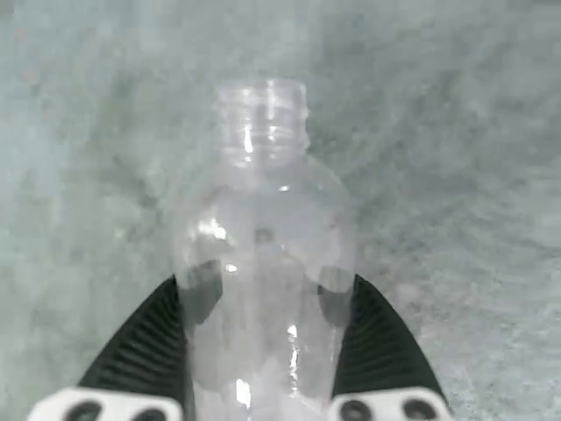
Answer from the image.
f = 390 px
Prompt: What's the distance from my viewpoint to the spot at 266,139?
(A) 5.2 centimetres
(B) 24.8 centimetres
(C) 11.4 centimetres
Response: (C)

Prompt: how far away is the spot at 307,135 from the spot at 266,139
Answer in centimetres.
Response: 1.3 centimetres

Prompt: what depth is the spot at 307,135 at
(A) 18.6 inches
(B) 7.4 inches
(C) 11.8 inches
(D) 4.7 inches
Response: (D)

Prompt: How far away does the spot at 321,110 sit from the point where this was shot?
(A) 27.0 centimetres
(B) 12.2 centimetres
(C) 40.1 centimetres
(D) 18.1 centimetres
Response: (B)

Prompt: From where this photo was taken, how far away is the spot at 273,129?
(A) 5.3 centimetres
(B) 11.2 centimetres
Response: (B)

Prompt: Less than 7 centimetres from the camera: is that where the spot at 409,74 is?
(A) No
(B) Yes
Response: (A)

